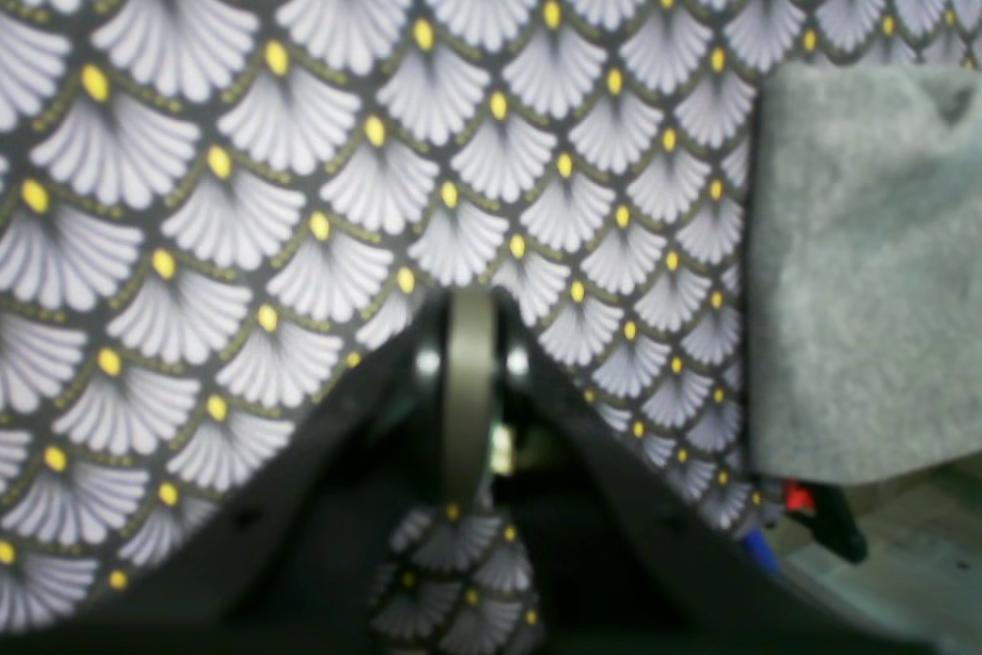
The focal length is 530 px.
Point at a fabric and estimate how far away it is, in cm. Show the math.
Pixel: (911, 256)
Endpoints: (911, 68), (911, 470)
Size in pixels = 470 - 68 = 402 px
Real size ≈ 14.8 cm
Depth = focal length × real size / size in pixels = 530 × 14.8 / 402 = 19.5 cm
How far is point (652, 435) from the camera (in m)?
0.203
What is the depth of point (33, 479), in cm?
13.5
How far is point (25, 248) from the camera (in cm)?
12.2
